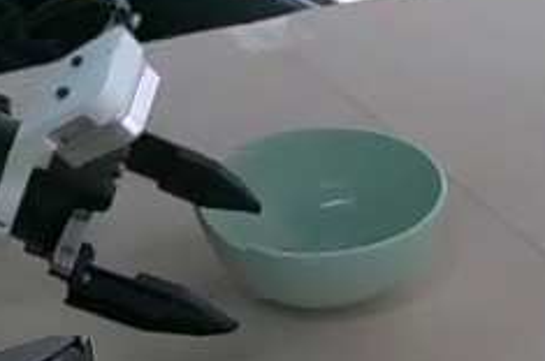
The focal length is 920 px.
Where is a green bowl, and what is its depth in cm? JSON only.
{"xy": [369, 248], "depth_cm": 42.6}
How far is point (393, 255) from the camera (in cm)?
43.4
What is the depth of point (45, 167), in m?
0.367
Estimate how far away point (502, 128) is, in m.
0.620
